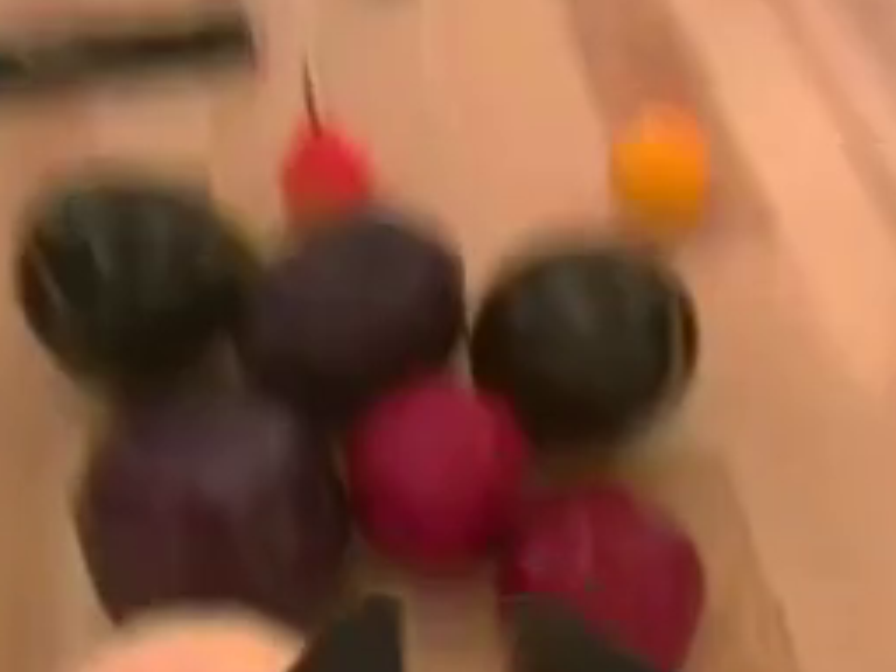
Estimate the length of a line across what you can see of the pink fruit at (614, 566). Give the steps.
Actual size ≈ 4.6 cm
Edge pixels: (518, 521), (702, 607)
Apparent size = √((702 - 518)² + (607 - 521)²) = 203 px
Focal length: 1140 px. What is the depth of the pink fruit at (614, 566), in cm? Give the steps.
Distance from the camera = focal length × actual size / apparent size = 1140 × 4.6 / 203 = 25.8 cm
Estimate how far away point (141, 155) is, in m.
0.400
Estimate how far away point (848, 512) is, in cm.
30.1
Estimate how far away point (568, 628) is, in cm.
9.6
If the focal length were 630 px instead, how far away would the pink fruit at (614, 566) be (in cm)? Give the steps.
Distance from the camera = focal length × actual size / apparent size = 630 × 4.6 / 203 = 14.3 cm
